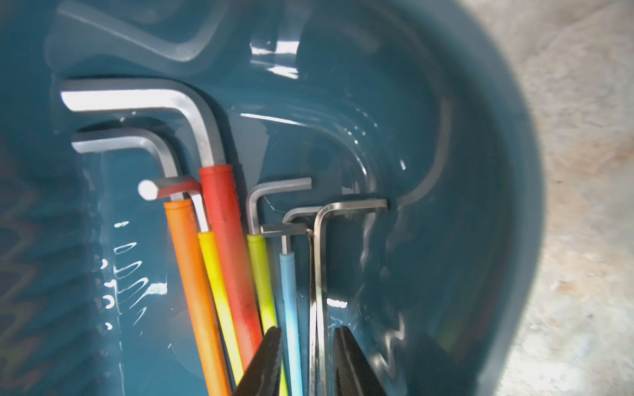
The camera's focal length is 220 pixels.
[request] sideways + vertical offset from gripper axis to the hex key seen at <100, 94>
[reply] Shift 8 cm left and 9 cm up.
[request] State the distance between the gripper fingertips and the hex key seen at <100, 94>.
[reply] 12 cm, roughly.
